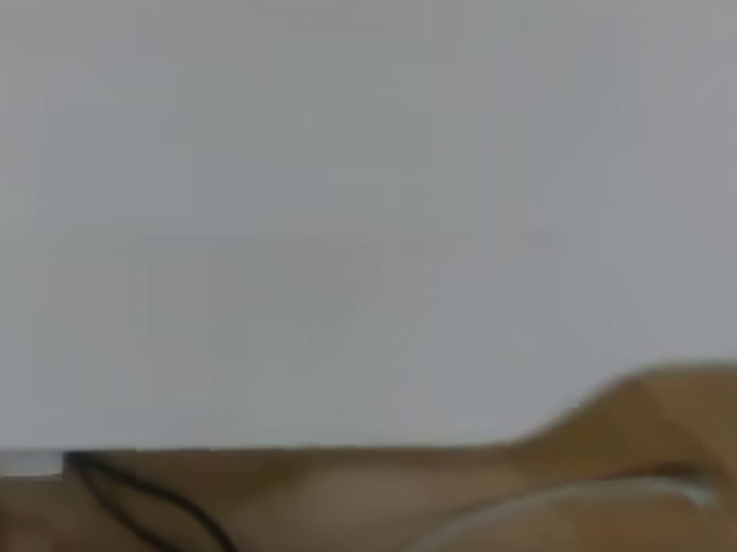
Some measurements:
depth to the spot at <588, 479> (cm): 46.8
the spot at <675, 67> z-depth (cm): 45.8
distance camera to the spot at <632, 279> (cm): 44.8
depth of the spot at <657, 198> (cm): 45.2
